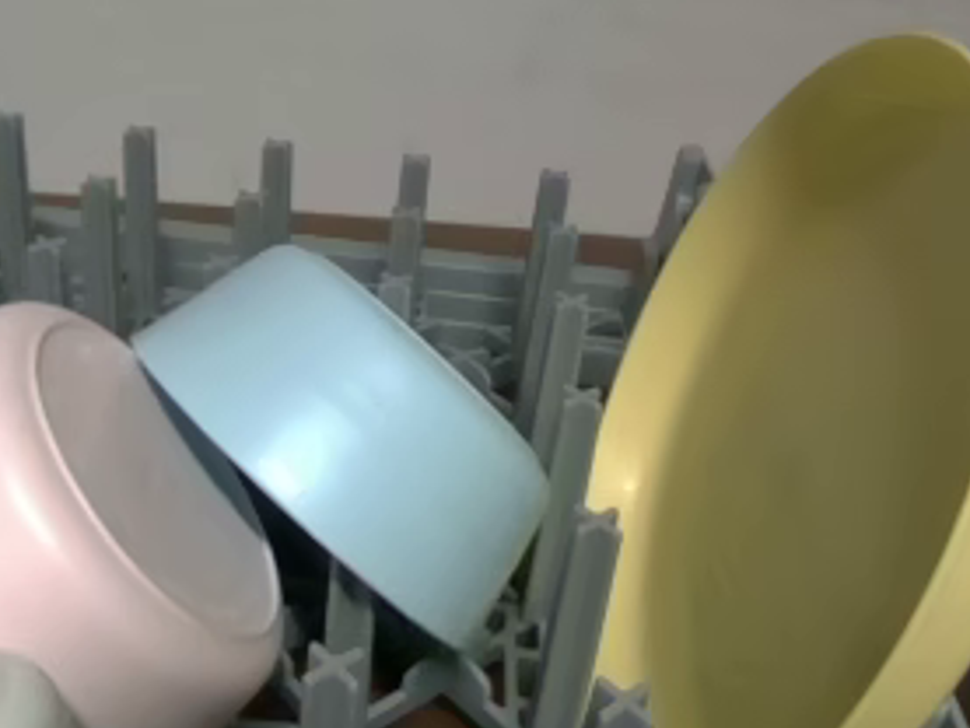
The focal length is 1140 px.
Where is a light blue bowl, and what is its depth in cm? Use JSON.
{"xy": [306, 376], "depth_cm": 25.0}
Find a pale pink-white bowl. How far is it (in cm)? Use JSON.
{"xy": [8, 512], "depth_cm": 20.2}
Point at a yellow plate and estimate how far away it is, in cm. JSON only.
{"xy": [849, 369], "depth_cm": 27.1}
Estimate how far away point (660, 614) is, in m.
0.313
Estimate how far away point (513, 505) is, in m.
0.270
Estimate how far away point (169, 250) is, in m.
0.501
